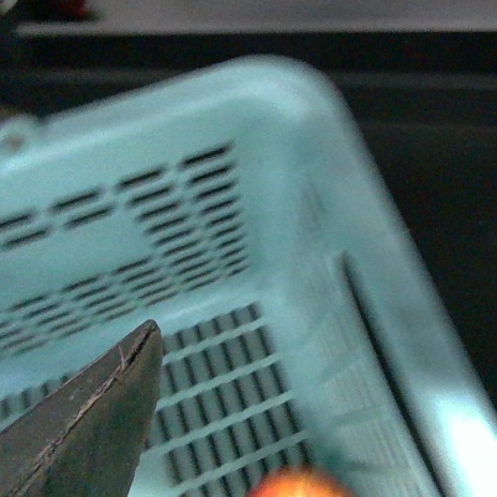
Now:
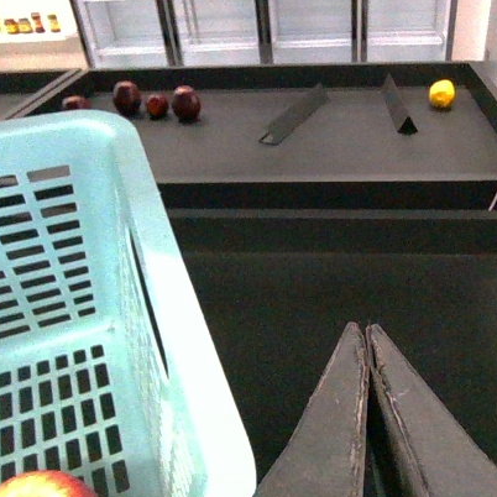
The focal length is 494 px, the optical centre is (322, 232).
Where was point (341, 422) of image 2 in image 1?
on the gripper
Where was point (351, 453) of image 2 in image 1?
on the gripper
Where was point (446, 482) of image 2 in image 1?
on the gripper
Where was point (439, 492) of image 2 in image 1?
on the gripper
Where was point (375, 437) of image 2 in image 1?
on the gripper
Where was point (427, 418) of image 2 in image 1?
on the gripper
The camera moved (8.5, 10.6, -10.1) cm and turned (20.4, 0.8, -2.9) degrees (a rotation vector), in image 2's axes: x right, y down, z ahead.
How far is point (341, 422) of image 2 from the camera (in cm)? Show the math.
Match in image 1: it moves with the camera, so can't triangulate
Depth ≈ 7.1 cm
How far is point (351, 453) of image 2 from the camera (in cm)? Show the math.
Match in image 1: it moves with the camera, so can't triangulate
Depth ≈ 6.5 cm
